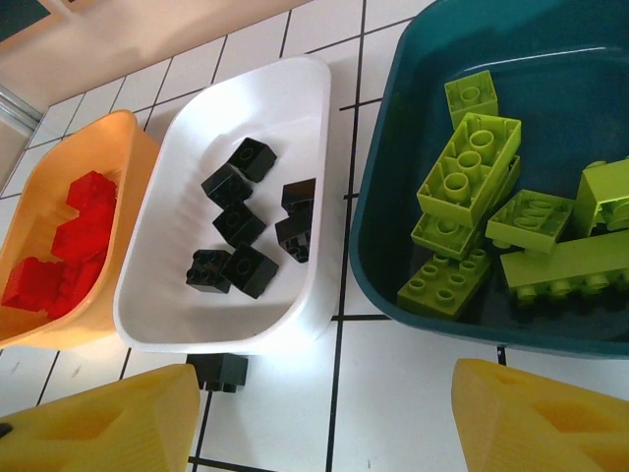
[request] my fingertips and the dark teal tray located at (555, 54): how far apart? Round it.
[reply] Around 12 in
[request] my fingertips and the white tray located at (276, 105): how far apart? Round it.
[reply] Around 13 in
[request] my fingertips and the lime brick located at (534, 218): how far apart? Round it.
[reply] Around 7 in
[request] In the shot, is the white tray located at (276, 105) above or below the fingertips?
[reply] Above
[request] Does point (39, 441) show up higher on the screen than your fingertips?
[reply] No
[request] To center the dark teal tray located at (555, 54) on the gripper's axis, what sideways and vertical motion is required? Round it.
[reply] Right: 7 in; up: 3 in
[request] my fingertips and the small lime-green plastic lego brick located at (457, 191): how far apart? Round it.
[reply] Around 6 in
